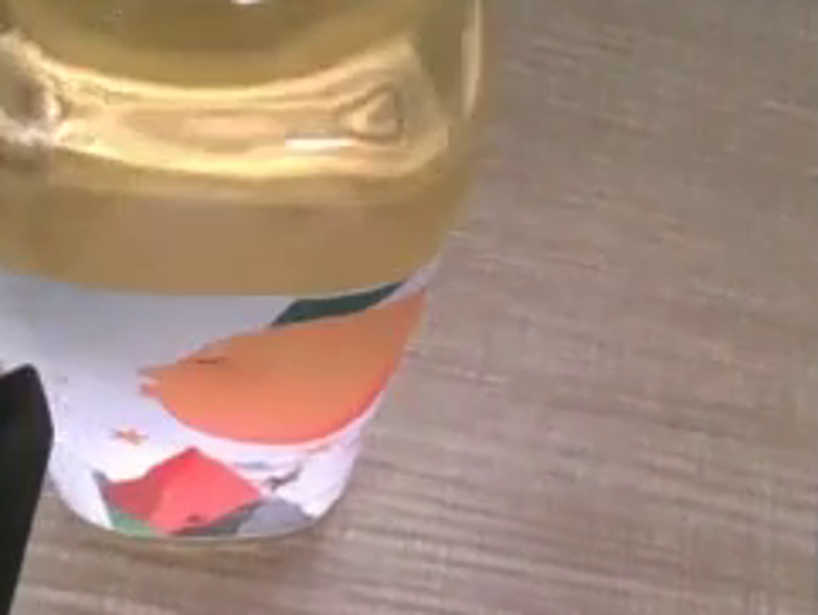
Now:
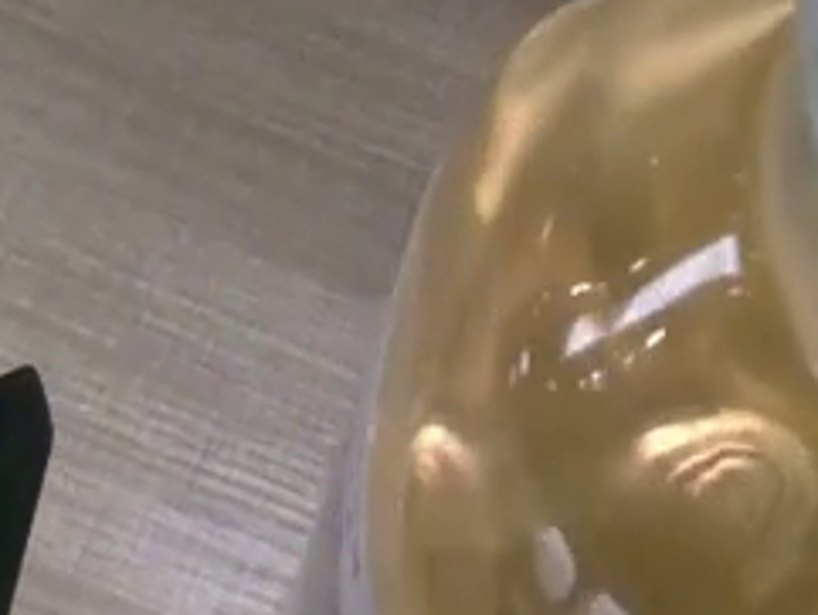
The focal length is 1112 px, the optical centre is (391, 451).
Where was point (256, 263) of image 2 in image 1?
out of view
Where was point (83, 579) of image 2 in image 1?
out of view
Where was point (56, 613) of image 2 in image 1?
out of view
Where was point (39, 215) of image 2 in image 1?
out of view
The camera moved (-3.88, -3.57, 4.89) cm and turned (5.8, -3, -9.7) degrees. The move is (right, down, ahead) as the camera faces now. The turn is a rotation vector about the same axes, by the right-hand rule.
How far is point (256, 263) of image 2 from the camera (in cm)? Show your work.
Match in image 1: out of view, so can't triangulate
Depth ≈ 21.4 cm
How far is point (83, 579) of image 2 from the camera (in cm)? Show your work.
Match in image 1: out of view, so can't triangulate
Depth ≈ 18.7 cm
